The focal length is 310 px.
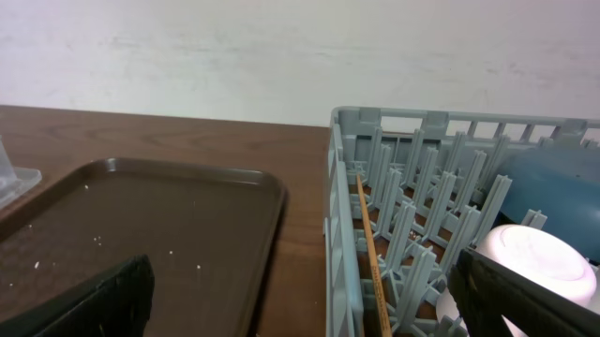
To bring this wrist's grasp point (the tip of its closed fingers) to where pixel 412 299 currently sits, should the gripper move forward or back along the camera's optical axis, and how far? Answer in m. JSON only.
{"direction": "forward", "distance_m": 0.136}

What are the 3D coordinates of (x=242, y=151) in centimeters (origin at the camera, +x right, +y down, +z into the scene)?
(-9.4, -2.7, 52.0)

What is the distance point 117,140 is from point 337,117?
398mm

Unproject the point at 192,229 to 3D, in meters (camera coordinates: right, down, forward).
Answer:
(-0.120, 0.072, 0.349)

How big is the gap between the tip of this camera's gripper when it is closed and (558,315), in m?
0.06

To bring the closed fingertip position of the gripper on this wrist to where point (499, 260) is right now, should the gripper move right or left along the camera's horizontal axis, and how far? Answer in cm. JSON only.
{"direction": "right", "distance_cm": 12.6}

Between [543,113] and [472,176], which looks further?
[543,113]

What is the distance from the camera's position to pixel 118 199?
0.39 m

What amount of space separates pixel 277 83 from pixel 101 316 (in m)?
0.55

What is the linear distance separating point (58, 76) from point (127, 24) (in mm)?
205

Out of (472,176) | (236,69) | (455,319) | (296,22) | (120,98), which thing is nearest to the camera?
(455,319)

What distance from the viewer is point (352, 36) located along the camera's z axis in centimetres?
53.2

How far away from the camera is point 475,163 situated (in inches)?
14.11

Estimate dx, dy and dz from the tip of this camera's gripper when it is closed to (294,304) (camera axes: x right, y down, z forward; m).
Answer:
(-0.002, 0.089, 0.178)

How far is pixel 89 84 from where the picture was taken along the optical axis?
2.065 feet

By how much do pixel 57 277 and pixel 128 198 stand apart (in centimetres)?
12.6

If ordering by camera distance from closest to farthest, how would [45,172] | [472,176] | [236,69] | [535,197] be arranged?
[535,197] → [472,176] → [45,172] → [236,69]

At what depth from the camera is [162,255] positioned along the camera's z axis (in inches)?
12.35

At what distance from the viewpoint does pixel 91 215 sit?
362 millimetres

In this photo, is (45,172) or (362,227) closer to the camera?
(362,227)

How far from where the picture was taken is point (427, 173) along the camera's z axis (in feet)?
1.23

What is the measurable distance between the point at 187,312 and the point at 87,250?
0.14 metres

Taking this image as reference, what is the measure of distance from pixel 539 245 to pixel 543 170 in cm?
13.4

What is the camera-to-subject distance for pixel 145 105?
63.7cm

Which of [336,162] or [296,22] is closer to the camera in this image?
[336,162]

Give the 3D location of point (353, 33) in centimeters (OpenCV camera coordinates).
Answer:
(9.9, -23.5, 53.0)

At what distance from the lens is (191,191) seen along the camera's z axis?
41.3 centimetres
